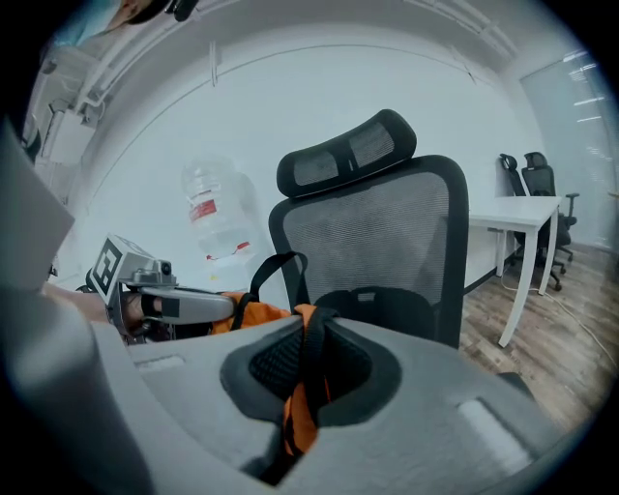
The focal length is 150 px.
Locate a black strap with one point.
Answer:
(313, 358)

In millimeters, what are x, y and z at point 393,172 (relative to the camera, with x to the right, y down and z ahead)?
(190, -167, 295)

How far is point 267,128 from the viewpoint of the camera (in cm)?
69.0

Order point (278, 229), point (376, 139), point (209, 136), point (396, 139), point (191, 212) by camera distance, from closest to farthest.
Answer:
point (396, 139) < point (376, 139) < point (278, 229) < point (191, 212) < point (209, 136)

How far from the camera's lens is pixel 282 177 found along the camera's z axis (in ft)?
1.286

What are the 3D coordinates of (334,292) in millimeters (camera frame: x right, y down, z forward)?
(60, 127, 372)

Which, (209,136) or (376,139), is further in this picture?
(209,136)

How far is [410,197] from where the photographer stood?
0.932 ft

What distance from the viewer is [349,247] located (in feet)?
1.169

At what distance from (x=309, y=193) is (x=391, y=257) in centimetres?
27.0

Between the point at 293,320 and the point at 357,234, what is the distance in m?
0.291

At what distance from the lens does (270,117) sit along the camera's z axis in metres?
0.678

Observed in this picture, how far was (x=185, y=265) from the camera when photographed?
824mm

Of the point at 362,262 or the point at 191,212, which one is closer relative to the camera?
the point at 362,262

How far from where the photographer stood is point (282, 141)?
2.322ft

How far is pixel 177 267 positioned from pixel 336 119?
55.90 inches

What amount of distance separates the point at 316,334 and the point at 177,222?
3.777 ft

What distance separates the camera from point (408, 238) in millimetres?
287
